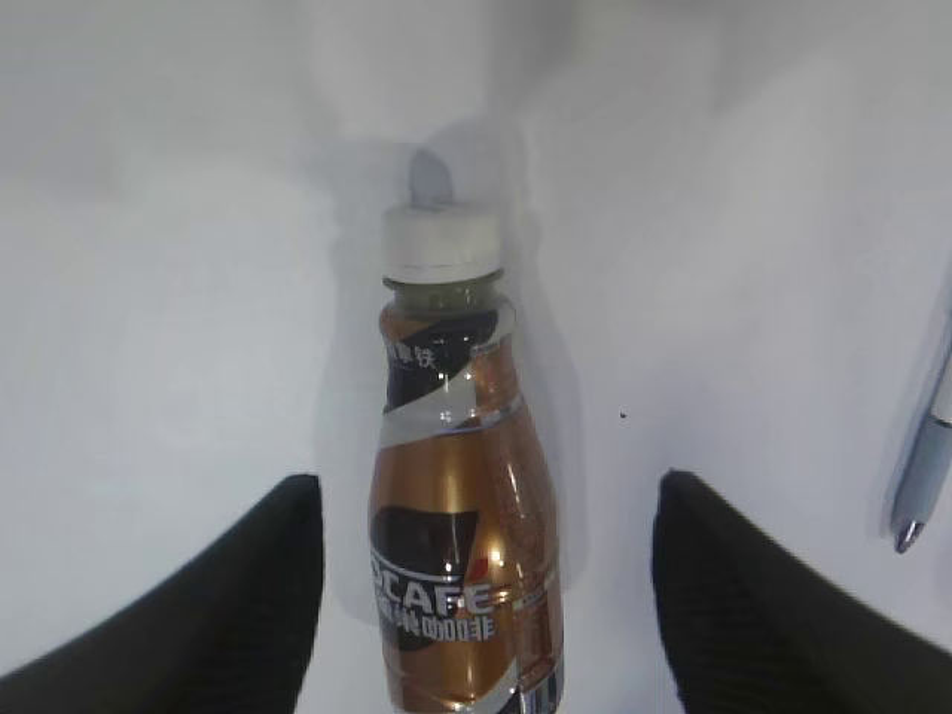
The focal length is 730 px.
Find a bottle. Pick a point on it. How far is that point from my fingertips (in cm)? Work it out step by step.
Where the fingertips would meet: at (489, 525), depth ≈ 12.0 cm
Bottle: at (464, 539), depth ≈ 19.9 cm
Forward = object depth - fingertip depth = 19.9 - 12.0 = 7.9 cm
Right of the fingertips ≈ -0.5 cm
Down from the fingertips ≈ 2.4 cm
Straight-line distance = √(forward² + right² + down²) = √(7.9² + (-0.5)² + 2.4²) = 8.3 cm
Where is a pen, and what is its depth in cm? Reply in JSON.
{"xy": [930, 460], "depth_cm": 26.3}
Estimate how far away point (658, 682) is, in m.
0.296
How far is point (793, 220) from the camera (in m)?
0.237
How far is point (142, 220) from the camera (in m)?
0.215
